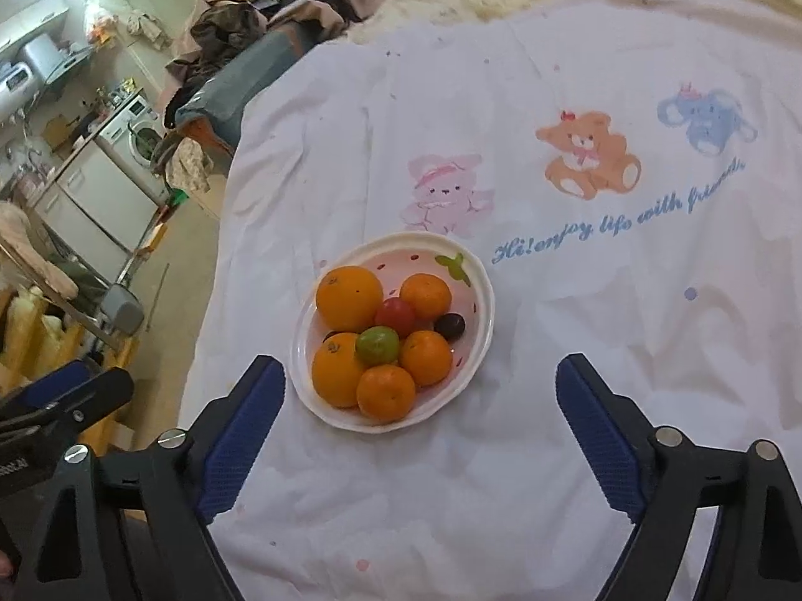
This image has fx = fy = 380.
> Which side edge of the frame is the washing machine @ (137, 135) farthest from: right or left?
right
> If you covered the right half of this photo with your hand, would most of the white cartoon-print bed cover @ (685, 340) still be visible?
no
